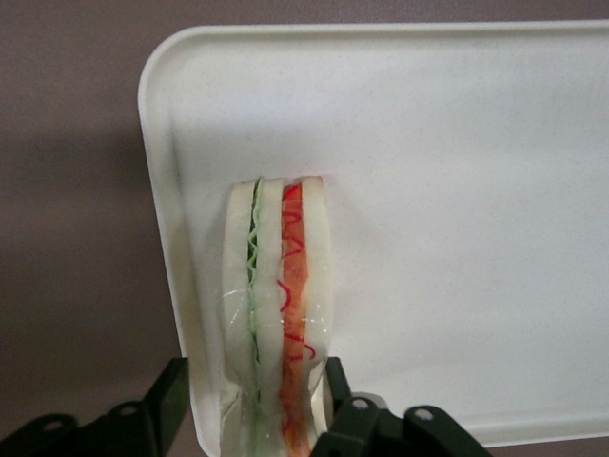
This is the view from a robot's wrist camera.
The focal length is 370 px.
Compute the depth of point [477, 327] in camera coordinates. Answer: 9.4 in.
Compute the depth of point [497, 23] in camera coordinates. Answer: 7.0 in.
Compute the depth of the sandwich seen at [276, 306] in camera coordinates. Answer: 5.8 in.
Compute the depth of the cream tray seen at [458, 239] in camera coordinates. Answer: 8.6 in.
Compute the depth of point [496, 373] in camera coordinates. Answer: 10.0 in.
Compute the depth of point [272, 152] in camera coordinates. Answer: 7.5 in.
